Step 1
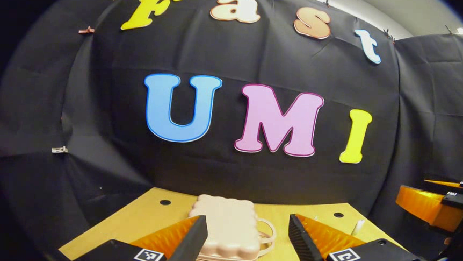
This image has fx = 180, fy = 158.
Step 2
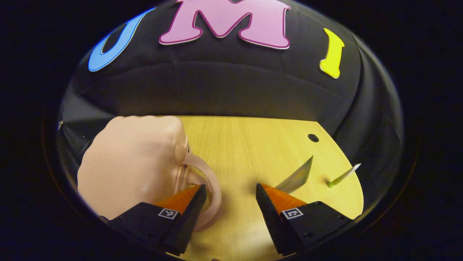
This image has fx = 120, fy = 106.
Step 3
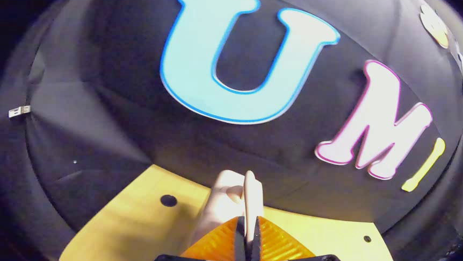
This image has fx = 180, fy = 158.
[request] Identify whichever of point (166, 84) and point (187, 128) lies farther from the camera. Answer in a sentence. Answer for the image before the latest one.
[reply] It's point (187, 128).
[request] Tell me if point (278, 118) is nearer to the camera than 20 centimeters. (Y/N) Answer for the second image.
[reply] N
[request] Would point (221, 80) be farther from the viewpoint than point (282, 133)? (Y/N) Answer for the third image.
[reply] N
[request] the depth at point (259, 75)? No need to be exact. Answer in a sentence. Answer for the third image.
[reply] The depth is 31 centimeters.
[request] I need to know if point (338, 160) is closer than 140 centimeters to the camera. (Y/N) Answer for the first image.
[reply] Y
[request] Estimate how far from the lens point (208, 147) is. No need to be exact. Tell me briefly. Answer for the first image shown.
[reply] 67 centimeters from the camera.
